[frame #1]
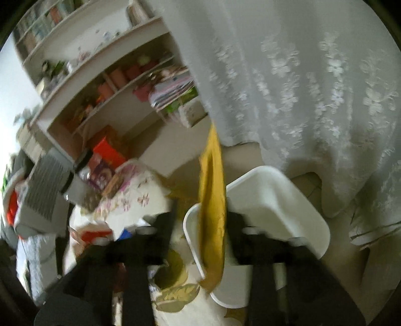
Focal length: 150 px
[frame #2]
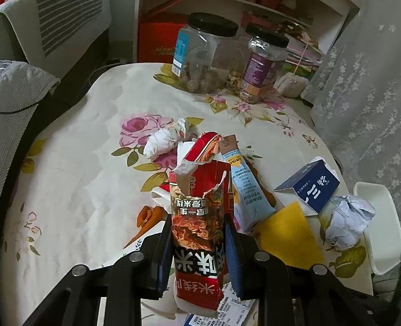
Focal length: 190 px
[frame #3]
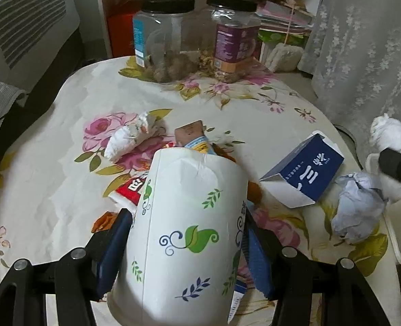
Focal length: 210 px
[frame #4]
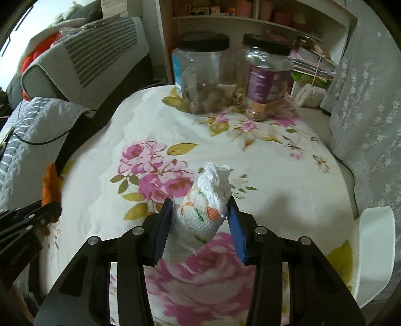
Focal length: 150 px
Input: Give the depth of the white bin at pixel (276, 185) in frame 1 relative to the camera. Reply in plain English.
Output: 309 millimetres or so.
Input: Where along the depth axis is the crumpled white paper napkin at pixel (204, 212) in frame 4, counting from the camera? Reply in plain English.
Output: Looks like 98 millimetres.
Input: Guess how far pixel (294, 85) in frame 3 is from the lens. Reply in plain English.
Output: About 886 millimetres from the camera.
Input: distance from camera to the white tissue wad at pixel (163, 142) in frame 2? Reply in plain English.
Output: I'd say 265 millimetres.
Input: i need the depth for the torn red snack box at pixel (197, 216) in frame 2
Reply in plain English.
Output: Roughly 92 millimetres.
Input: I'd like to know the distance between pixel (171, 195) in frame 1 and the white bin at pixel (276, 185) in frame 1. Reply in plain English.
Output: Just about 259 millimetres.
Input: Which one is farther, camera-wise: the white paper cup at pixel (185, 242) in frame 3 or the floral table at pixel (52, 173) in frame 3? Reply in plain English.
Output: It would be the floral table.
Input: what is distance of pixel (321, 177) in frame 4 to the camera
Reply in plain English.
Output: 217 millimetres or so.
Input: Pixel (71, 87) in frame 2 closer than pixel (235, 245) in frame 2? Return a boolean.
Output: False
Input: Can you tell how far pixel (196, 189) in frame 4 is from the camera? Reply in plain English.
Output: The depth is 110 millimetres.
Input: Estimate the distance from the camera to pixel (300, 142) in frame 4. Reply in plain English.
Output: Around 259 millimetres.
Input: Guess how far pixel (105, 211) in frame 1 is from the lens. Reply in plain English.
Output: Around 423 millimetres.
